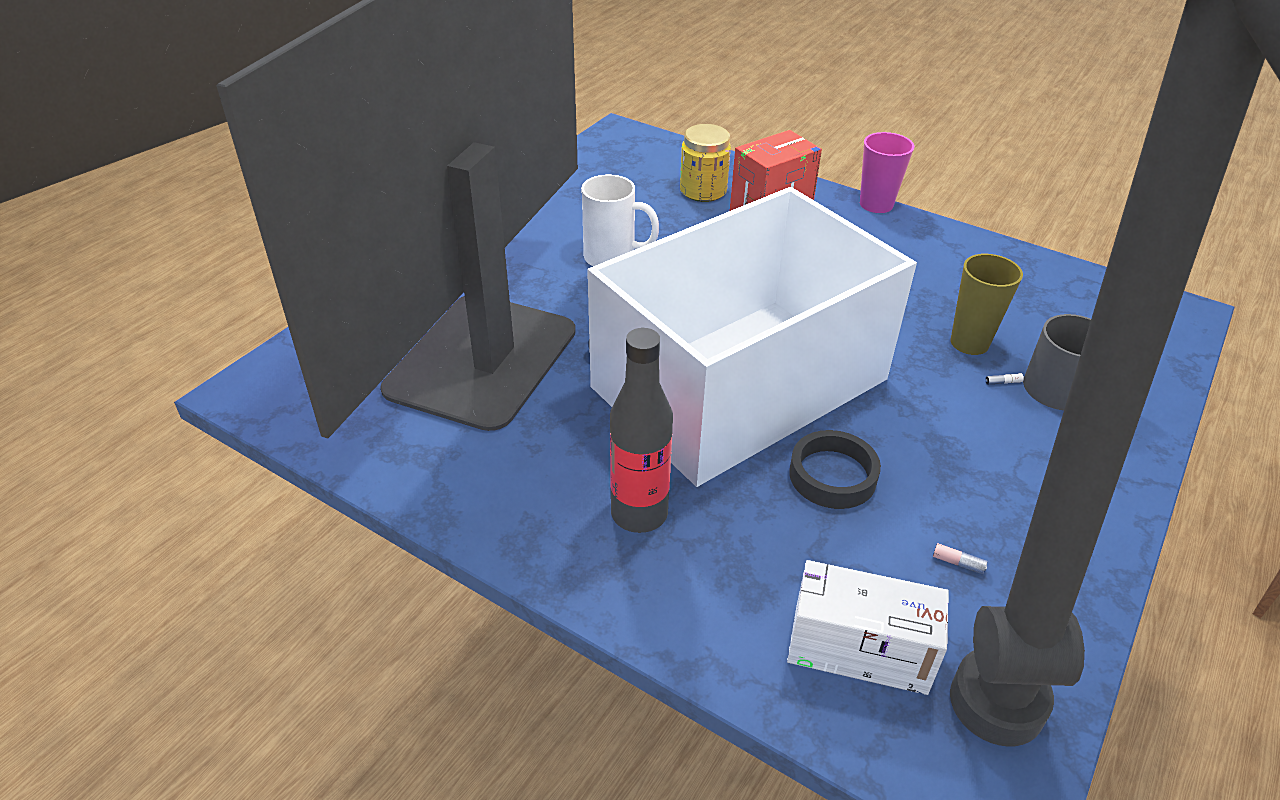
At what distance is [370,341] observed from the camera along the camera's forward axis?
91.7 centimetres

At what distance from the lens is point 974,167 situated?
9.225ft

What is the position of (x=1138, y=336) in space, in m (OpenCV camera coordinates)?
(0.314, -0.040, 0.597)

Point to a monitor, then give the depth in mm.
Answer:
(411, 197), 917 mm

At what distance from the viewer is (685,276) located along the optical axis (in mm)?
1116

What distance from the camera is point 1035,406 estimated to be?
1.121m

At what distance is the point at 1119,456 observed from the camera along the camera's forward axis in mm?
647

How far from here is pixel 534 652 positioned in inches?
62.02

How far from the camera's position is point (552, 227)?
54.86 inches

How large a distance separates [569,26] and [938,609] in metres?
0.785

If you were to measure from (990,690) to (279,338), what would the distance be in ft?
2.974

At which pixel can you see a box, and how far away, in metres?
(870, 627), 0.803 metres

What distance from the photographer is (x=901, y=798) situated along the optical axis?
30.34 inches

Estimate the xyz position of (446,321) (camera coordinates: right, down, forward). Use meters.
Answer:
(-0.247, -0.100, 1.209)

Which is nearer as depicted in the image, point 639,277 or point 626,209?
point 639,277

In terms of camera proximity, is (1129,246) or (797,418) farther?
(797,418)

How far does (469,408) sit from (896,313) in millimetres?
499

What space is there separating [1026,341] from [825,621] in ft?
1.929

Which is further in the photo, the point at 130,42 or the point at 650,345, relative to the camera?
the point at 130,42
